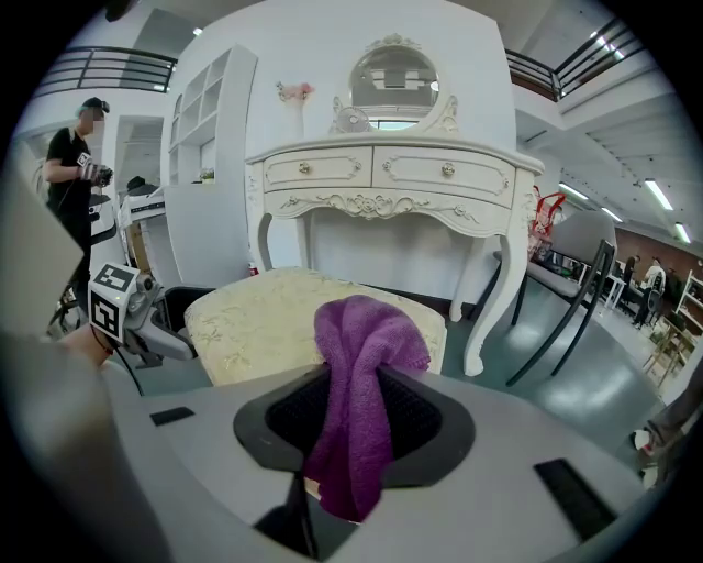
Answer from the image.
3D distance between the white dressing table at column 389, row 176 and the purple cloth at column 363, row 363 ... 469 millimetres
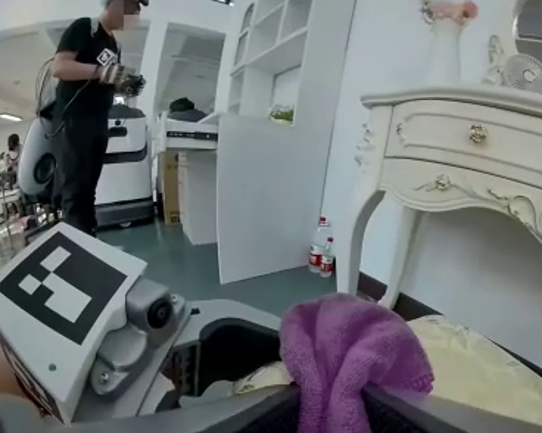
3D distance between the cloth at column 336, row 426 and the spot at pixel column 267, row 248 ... 1095 millimetres
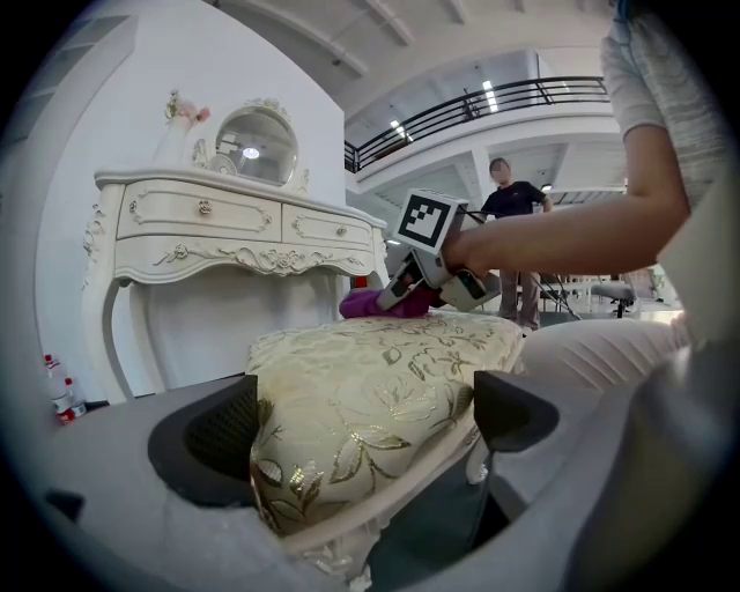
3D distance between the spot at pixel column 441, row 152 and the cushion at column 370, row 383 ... 3336 millimetres
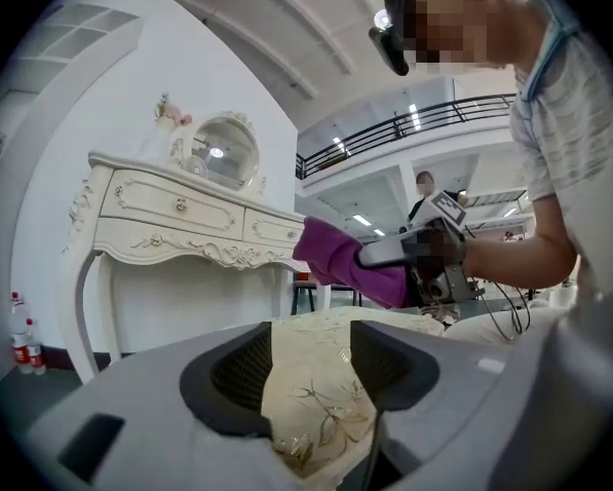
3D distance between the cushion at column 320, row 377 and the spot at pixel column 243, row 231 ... 478 millimetres
